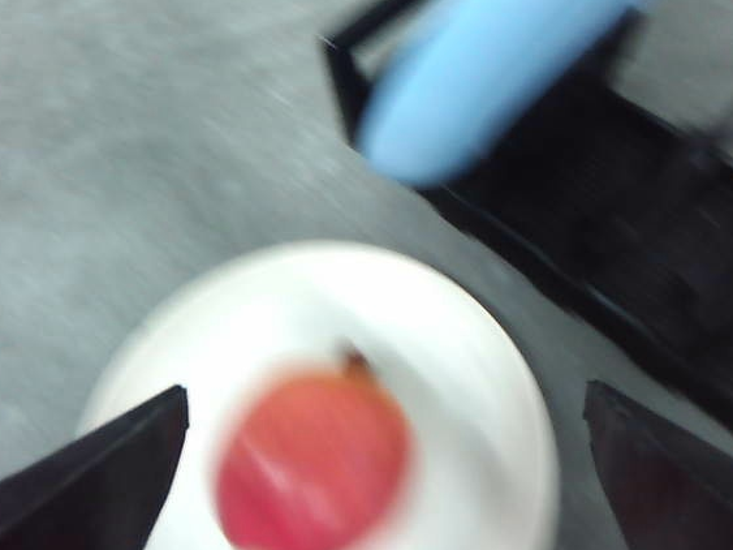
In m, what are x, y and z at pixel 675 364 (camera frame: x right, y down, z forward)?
(0.131, 0.038, 0.248)

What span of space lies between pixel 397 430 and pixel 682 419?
0.13 m

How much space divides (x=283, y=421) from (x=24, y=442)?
0.15 metres

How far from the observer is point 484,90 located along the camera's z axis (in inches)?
6.78

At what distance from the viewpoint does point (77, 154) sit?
373 millimetres

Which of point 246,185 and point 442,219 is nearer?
point 442,219

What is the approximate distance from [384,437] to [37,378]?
0.19 m

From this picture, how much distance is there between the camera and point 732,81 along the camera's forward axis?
325 millimetres

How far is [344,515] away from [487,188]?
167mm

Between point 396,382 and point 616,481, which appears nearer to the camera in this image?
point 616,481

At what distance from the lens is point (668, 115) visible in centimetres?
31.9

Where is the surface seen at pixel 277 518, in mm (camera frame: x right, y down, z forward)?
(-33, 91, 225)

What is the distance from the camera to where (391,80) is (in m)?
0.18

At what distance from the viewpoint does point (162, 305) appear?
0.32m

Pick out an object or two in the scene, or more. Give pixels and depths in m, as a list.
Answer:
- pomegranate [313,460]: 0.230 m
- white plate [468,342]: 0.267 m

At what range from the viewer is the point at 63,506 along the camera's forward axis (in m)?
0.08

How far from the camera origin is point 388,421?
24.2 centimetres

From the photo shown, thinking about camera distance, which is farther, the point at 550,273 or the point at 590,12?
the point at 550,273
